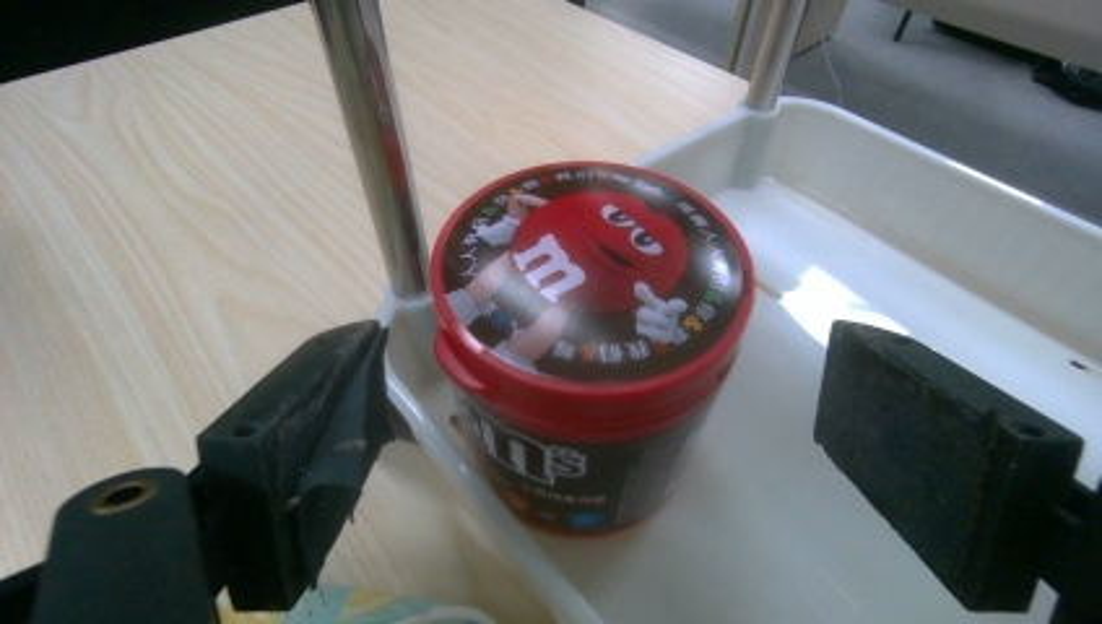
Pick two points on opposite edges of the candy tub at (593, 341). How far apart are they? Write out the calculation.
True size ≈ 6.0 cm
Edges: (433, 263), (705, 405)
Size in the image = sqrt((705 - 433)^2 + (405 - 263)^2) = 307 px
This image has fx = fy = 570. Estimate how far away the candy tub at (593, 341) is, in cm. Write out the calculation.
Distance from the camera = focal length * true size / size in the image = 570 * 6.0 / 307 = 11.1 cm
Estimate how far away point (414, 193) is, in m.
0.136
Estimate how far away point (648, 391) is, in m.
0.098
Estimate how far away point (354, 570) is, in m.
0.184
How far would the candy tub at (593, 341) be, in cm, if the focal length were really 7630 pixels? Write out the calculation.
Distance from the camera = focal length * true size / size in the image = 7630 * 6.0 / 307 = 149.1 cm
